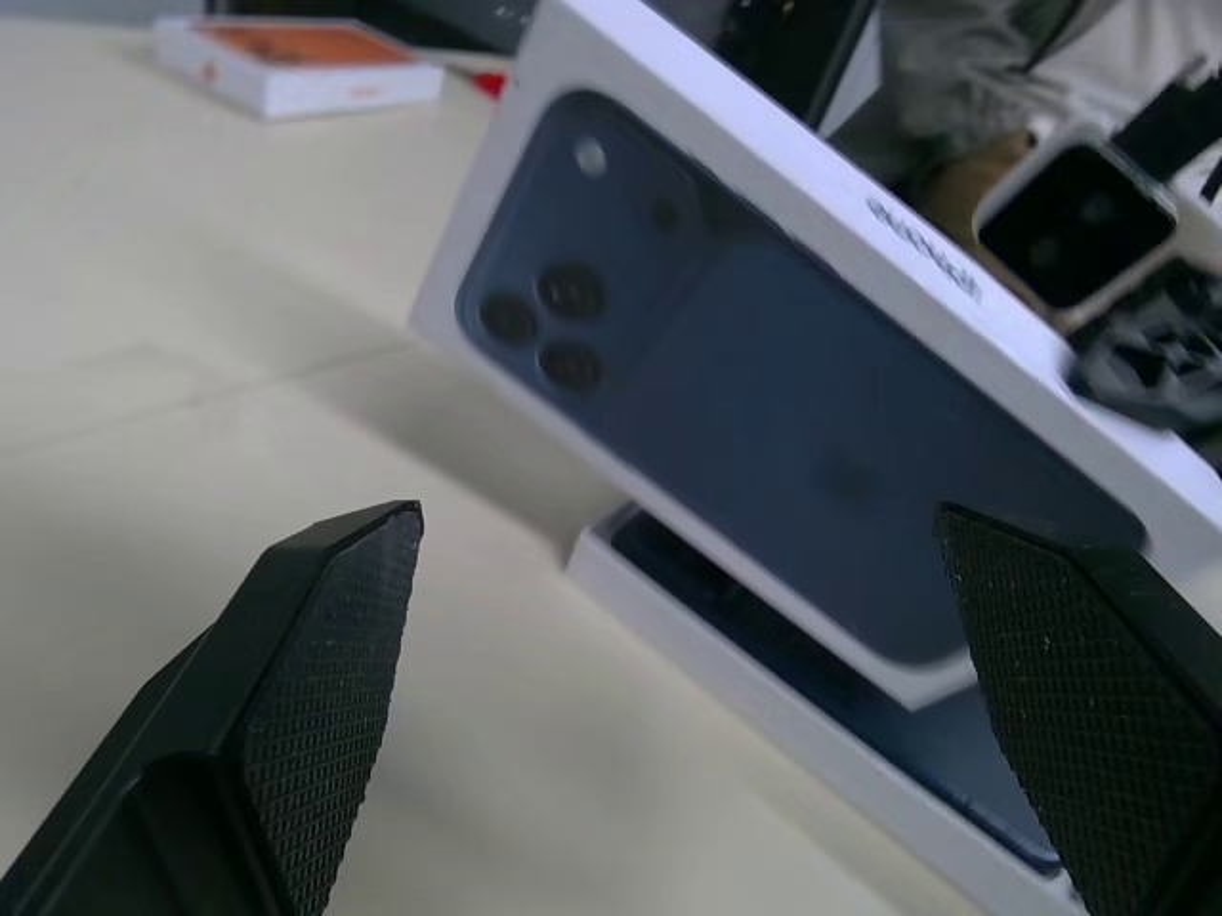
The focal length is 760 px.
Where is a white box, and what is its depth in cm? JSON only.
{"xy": [287, 67], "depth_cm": 48.9}
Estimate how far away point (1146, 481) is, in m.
0.157
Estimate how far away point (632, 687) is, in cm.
23.7
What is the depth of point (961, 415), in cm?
16.6
